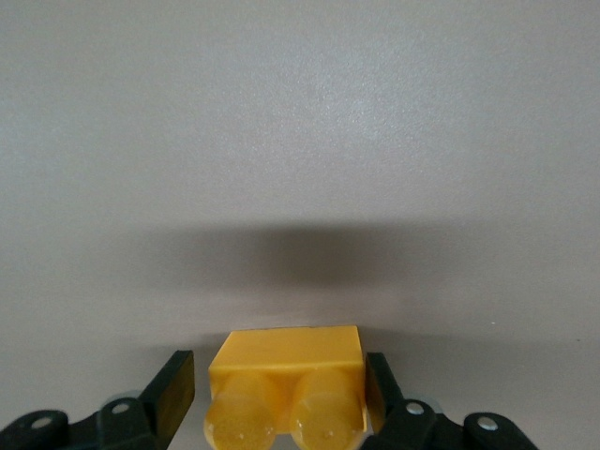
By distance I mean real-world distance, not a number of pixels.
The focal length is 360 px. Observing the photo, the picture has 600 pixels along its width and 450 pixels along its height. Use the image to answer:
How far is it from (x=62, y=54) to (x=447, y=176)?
0.184 metres

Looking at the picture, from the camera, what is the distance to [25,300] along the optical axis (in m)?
0.182

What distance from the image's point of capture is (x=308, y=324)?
17.6 centimetres

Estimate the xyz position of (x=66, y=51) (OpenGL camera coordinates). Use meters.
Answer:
(-0.108, 0.081, -0.164)

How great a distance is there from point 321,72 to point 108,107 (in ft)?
0.326

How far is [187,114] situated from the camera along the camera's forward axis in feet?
0.544

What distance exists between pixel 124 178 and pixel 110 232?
28 mm

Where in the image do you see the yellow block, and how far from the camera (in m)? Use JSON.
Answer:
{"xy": [286, 398], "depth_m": 0.143}

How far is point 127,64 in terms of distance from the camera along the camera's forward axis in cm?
16.4

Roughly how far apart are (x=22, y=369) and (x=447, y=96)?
0.818ft

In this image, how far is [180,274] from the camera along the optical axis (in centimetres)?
17.6

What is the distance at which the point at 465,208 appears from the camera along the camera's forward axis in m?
0.165

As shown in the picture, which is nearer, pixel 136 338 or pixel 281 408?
pixel 281 408

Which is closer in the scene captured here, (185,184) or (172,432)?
(172,432)

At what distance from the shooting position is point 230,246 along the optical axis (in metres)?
0.173

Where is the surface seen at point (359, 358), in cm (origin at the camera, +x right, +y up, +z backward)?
(2.3, -5.2, -14.6)

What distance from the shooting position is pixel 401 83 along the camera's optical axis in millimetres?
159
